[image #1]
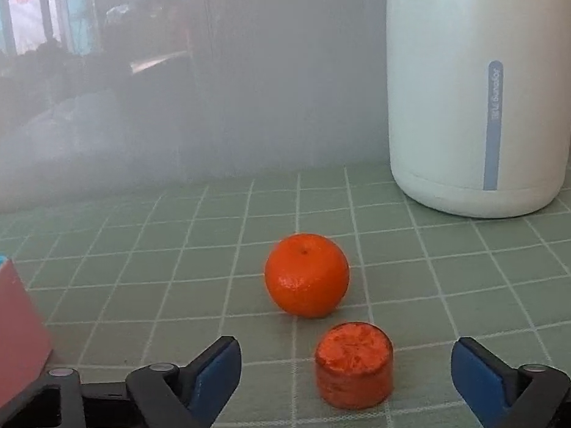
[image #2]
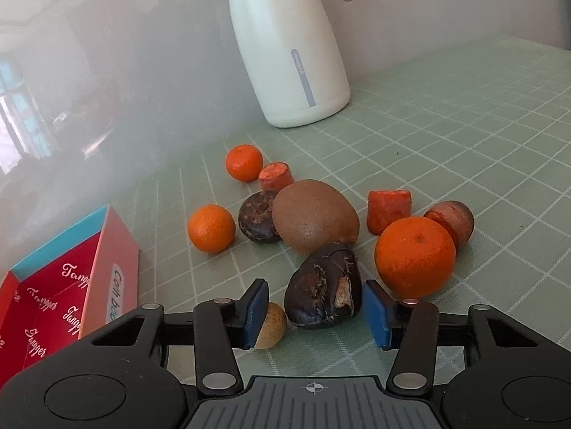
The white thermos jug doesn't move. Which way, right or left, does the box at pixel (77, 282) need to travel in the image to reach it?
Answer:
Right.
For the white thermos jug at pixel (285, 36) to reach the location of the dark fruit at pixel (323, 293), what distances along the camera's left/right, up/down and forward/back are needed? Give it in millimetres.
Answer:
40 millimeters right; 250 millimeters down; 202 millimeters back.
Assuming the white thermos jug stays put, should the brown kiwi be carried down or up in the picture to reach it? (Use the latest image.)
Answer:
Up.
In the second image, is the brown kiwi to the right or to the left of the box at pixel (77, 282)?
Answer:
Right.
